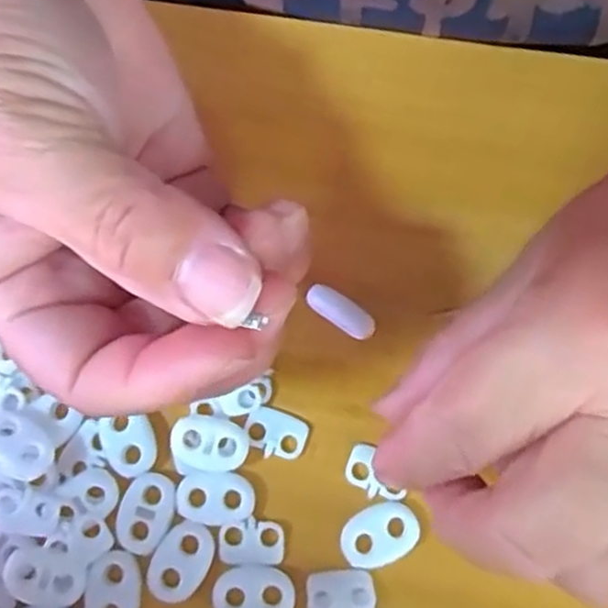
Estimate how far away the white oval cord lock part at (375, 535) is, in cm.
20.3
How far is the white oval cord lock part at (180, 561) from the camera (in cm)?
20.1
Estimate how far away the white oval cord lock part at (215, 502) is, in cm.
20.5
